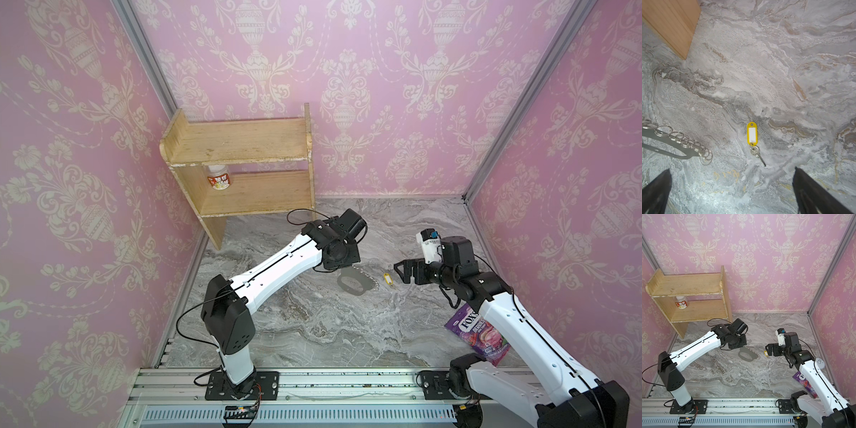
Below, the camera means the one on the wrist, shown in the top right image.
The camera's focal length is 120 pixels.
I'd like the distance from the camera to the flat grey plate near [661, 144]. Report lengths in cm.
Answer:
Close to 30.6 centimetres.
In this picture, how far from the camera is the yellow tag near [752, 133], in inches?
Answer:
I'd say 10.7 inches.
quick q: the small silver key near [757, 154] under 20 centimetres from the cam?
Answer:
Nope
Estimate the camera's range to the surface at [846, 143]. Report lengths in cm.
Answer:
Estimated at 24.4 centimetres.
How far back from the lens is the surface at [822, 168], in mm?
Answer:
The surface at [822, 168] sits about 239 millimetres away.
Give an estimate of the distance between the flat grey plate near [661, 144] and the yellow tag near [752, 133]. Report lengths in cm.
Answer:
Looks like 25.1 centimetres.
